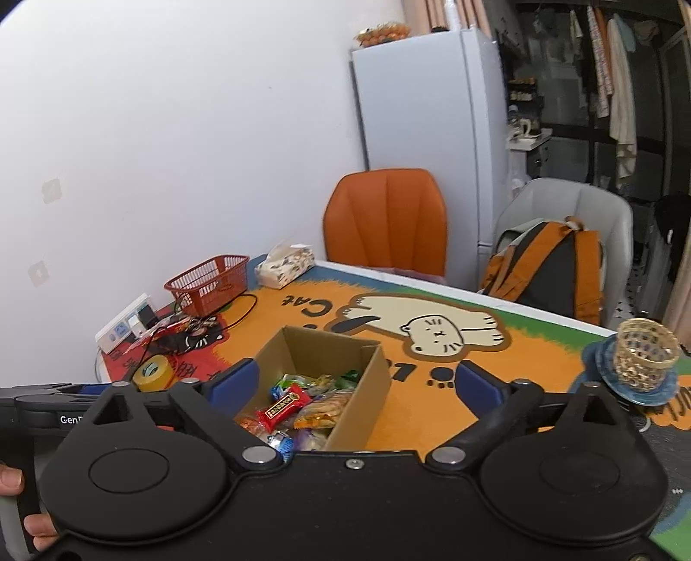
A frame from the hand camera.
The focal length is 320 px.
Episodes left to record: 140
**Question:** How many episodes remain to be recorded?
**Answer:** 140 episodes

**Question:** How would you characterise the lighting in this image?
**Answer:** The room is evenly lit, with a darker area in the background at the upper right.

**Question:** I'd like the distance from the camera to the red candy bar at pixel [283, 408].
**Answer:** 37.4 centimeters from the camera.

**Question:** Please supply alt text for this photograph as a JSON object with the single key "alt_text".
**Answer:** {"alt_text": "A gripper facing a cat-patterned table with a box of snacks, with chairs and a refrigerator behind it."}

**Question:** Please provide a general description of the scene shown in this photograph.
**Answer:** A table with a colourful cat-themed cover holds an open box of packaged snacks, baskets, a tissue pack and some blue dishes. Behind it stand an orange chair, a light grey chair with an orange and black backpack, and a tall pale refrigerator. Dark gripper jaws with blue pads occupy the foreground.

